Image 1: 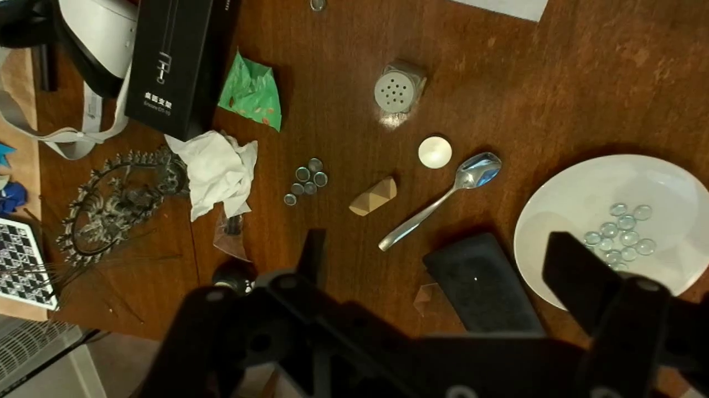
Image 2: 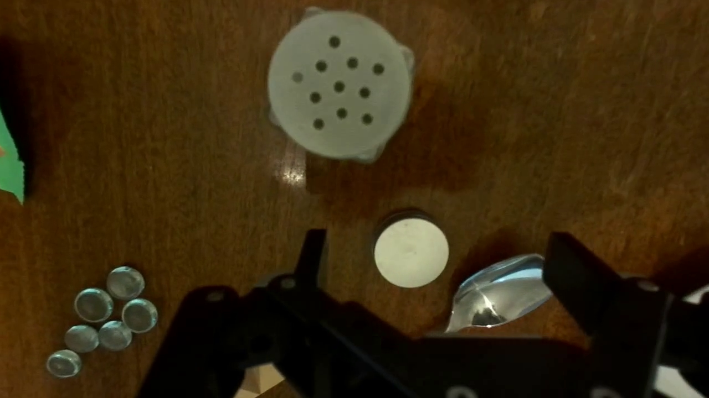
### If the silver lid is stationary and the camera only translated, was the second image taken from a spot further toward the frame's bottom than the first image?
no

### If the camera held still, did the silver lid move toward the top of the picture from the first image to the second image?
no

